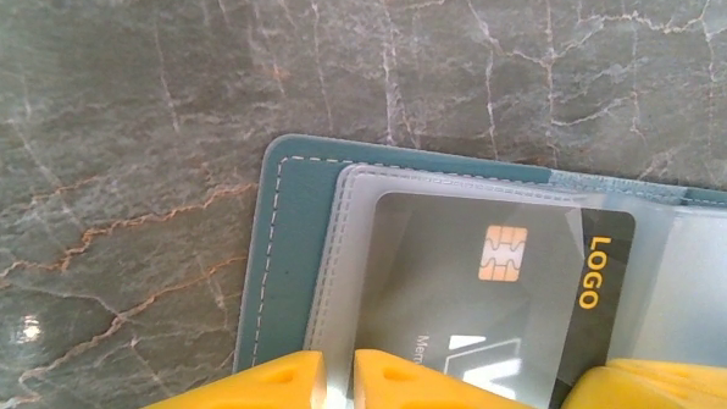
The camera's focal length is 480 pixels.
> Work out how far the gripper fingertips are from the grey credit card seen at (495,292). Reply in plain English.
Distance from the claw tips to the grey credit card seen at (495,292) is estimated at 35 mm.
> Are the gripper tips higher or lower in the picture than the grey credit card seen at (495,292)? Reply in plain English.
In the picture, the gripper tips appear lower than the grey credit card seen at (495,292).
